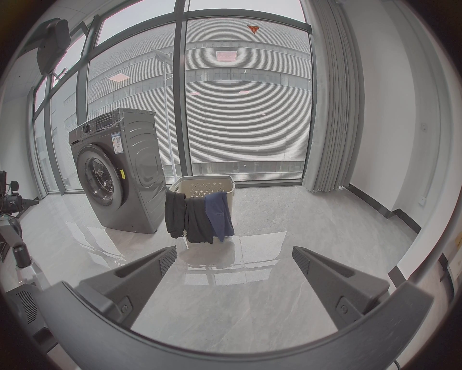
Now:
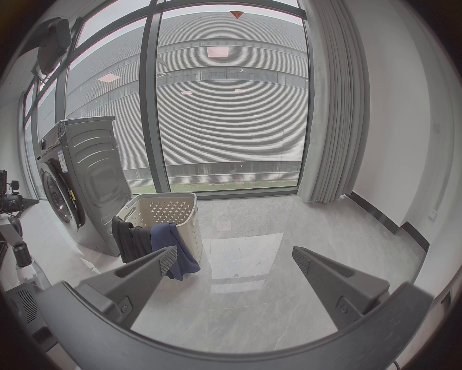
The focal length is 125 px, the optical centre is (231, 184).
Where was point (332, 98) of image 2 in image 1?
[330, 105]
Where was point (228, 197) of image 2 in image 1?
[245, 187]
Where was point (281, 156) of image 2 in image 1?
[288, 152]
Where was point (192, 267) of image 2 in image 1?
[230, 230]
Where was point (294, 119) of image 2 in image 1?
[297, 119]
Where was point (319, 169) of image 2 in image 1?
[320, 163]
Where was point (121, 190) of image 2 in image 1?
[159, 176]
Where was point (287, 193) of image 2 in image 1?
[293, 184]
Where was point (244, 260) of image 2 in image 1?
[265, 229]
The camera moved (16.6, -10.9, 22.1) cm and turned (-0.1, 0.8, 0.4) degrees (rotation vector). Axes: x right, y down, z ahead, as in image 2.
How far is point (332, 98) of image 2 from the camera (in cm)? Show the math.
Same point in image 1: (330, 105)
Lens distortion: too large to triangulate
Depth by eye ≈ 70.2 cm
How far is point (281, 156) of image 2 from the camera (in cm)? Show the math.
Same point in image 1: (288, 152)
Lens distortion: small
With the camera's turn undone = (288, 152) rotated by (0.1, -0.8, -0.4) degrees = (286, 152)
Parallax in x = 286 - 281 = 5 px, too small to triangulate
Depth by eye ≈ 121.2 cm
